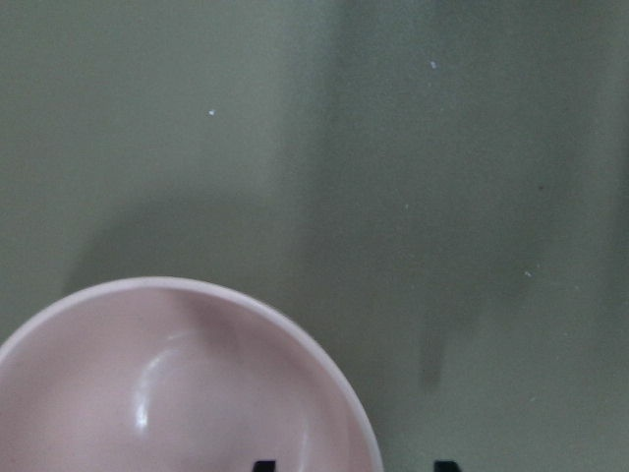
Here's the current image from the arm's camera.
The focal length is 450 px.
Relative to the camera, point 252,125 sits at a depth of 18.8 cm.
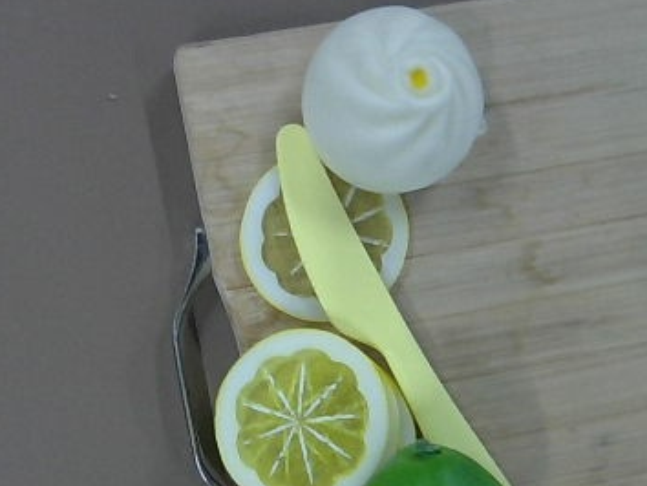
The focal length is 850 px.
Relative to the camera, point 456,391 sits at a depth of 30.1 cm.
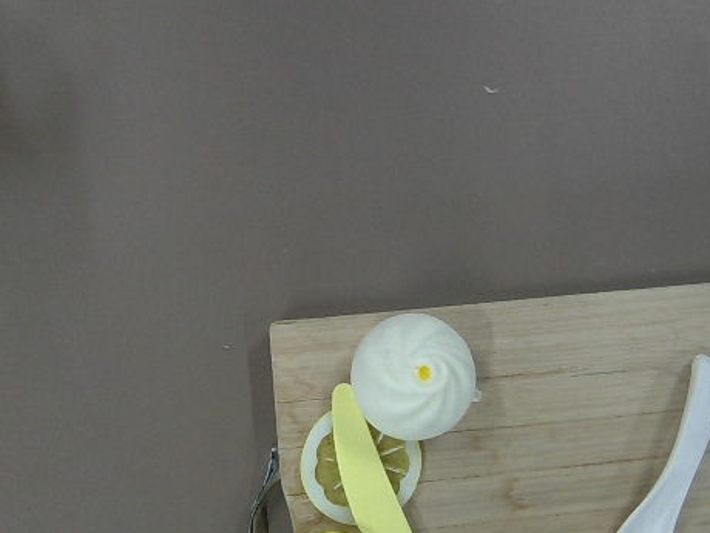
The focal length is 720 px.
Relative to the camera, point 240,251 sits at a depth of 37.9 cm.
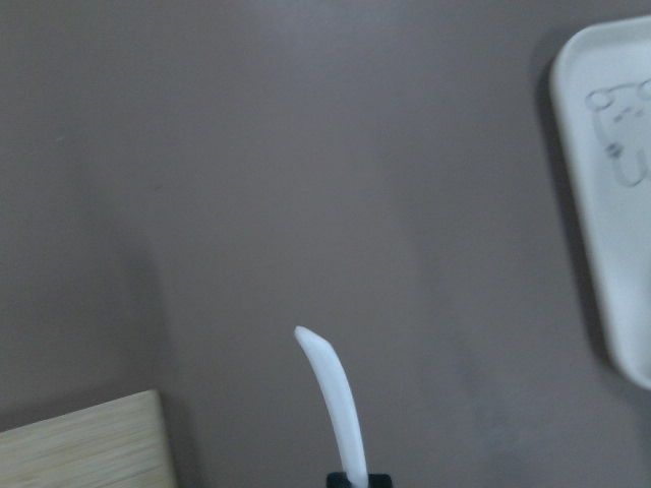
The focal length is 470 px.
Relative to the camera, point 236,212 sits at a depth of 26.2 cm.
